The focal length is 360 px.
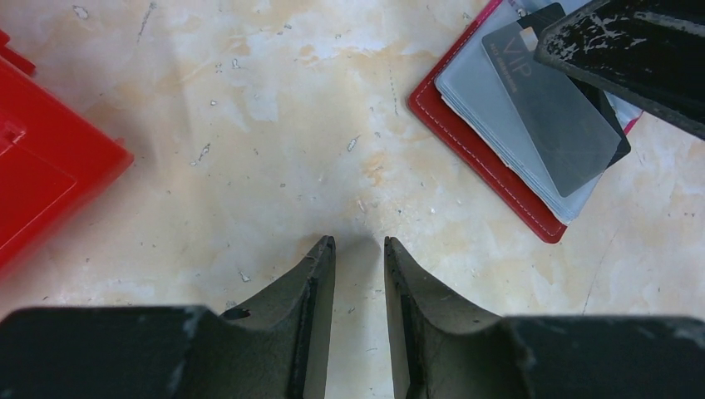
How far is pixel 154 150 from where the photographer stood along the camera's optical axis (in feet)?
0.458

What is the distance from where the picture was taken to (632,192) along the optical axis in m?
0.198

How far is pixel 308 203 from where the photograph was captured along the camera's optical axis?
0.153m

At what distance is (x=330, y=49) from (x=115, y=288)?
0.130 meters

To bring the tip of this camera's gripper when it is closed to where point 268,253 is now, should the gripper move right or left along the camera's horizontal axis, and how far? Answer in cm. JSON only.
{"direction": "left", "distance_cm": 3.7}

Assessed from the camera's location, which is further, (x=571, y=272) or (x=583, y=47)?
(x=571, y=272)

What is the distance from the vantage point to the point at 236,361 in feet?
0.143

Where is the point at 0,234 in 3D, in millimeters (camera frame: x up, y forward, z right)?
(-10, 98, -98)

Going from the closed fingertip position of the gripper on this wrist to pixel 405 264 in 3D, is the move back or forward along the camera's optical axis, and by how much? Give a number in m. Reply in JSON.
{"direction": "back", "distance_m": 0.039}

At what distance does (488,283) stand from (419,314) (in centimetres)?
11.2

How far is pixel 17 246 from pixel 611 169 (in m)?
0.255

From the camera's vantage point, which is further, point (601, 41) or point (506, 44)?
point (506, 44)

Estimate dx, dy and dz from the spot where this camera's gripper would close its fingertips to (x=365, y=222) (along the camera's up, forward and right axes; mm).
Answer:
(9, 10, 3)

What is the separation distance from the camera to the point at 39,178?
9.7 centimetres

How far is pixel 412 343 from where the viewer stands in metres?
0.070

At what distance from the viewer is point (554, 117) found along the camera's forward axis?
173mm

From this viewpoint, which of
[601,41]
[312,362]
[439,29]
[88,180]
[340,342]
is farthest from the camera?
[439,29]

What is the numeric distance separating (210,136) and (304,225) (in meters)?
0.053

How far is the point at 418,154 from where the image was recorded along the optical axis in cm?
16.7

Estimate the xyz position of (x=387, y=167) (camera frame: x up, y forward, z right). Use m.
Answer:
(0.015, 0.163, 0.013)

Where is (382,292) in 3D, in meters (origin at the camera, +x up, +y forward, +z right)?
(-0.041, 0.159, 0.011)

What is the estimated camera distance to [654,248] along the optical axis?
0.199 m

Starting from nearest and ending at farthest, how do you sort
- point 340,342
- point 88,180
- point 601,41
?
1. point 88,180
2. point 601,41
3. point 340,342

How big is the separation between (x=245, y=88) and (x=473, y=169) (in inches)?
4.28

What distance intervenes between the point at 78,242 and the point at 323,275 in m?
0.097

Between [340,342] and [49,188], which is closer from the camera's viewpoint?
[49,188]

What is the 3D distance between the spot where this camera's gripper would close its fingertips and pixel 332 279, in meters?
0.021
